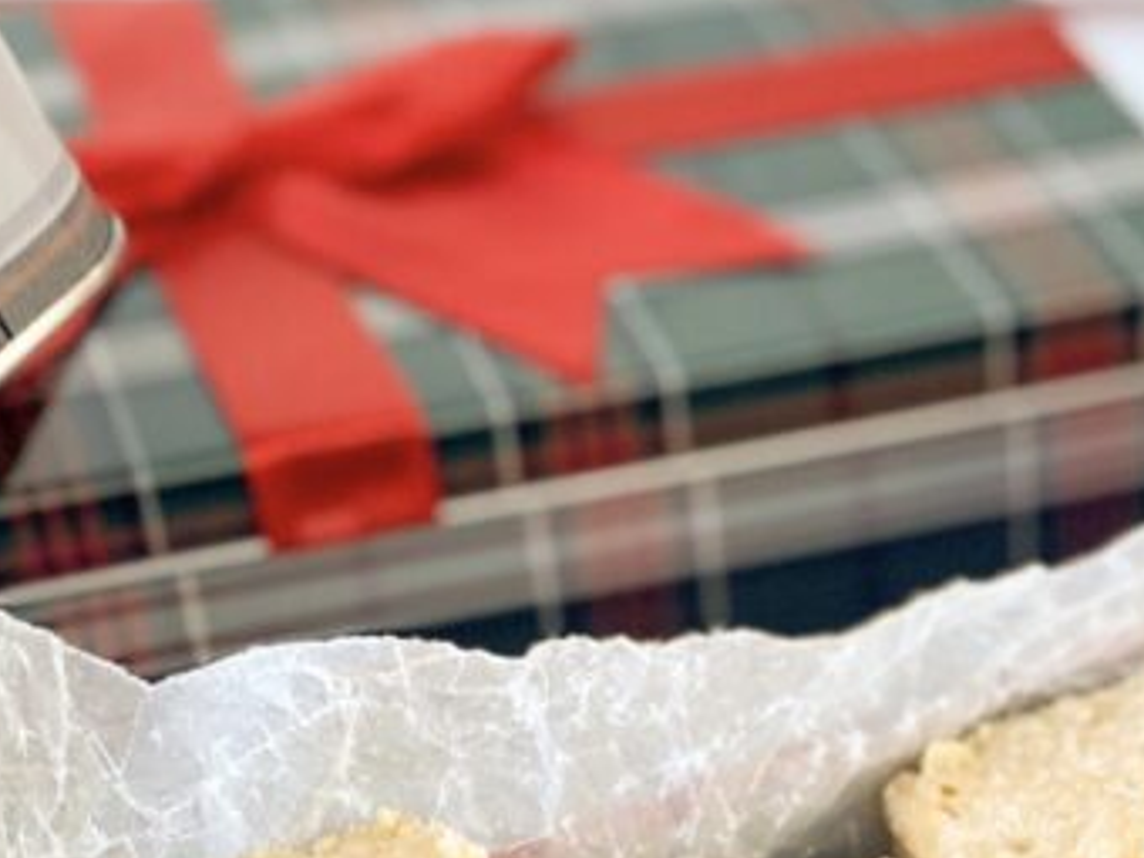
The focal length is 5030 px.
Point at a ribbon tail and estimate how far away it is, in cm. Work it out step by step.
Location: (523, 240)
Endpoints: (254, 213), (799, 247)
Size in the image = √((799 − 254)² + (247 − 213)²) = 546 px
Actual size ≈ 6.3 cm
Distance from the camera = focal length × actual size / size in the image = 5030 × 6.3 / 546 = 58.0 cm
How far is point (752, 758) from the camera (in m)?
0.513
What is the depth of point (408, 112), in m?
0.585
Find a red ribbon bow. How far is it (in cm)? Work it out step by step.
Location: (442, 213)
Endpoints: (146, 270), (1078, 68)
Size in the image = √((1078 − 146)² + (270 − 68)²) = 954 px
Actual size ≈ 10.9 cm
Distance from the camera = focal length × actual size / size in the image = 5030 × 10.9 / 954 = 57.5 cm
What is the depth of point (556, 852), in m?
0.502
